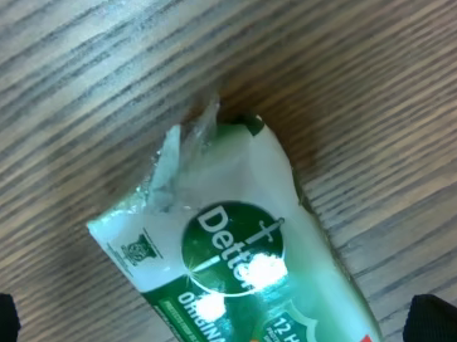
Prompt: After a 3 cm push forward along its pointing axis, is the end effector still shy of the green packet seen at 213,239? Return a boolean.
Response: False

